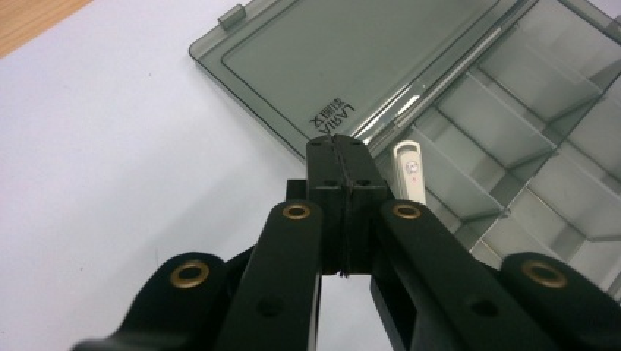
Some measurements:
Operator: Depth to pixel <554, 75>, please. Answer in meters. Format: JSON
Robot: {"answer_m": 0.189}
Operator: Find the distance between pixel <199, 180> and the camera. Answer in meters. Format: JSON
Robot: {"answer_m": 0.196}
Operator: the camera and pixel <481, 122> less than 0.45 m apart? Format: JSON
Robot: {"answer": true}
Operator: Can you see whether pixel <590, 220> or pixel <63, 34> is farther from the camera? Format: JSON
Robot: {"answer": "pixel <63, 34>"}
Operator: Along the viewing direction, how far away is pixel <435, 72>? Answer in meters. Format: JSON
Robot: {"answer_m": 0.223}
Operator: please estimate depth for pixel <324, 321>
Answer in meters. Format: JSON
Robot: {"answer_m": 0.177}
